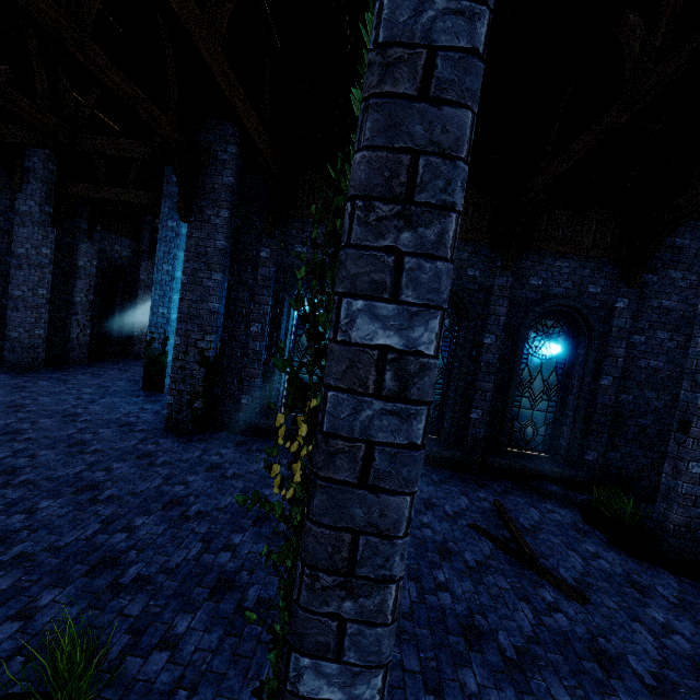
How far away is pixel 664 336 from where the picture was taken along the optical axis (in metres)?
8.66

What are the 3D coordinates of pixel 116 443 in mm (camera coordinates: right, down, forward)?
(-5194, 2080, 7785)

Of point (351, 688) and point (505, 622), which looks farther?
point (505, 622)

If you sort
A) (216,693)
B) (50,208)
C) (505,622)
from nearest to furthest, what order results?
(216,693), (505,622), (50,208)

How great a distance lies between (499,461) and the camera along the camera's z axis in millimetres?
8711

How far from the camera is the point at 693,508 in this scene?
6.14 meters

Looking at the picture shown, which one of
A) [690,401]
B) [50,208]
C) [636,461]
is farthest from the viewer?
[50,208]

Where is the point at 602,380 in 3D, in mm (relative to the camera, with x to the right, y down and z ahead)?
(6303, 752, 8750)

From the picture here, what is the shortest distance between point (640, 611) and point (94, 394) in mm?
13915

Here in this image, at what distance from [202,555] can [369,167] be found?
5.25m

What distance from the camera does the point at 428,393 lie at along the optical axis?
57.6 inches

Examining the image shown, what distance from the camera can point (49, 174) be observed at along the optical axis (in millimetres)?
12484

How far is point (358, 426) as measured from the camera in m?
1.46

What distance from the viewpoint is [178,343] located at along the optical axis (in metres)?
8.89

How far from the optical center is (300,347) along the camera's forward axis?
9609 mm

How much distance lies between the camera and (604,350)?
8.77m

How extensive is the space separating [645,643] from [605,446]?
5.50m

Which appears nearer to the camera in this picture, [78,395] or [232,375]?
[232,375]

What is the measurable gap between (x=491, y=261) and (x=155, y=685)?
9.33 m

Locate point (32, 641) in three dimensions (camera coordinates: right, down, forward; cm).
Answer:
(-297, 273, 327)

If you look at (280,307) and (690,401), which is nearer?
(690,401)

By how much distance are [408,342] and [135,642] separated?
165 inches

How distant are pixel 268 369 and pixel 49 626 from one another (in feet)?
20.7
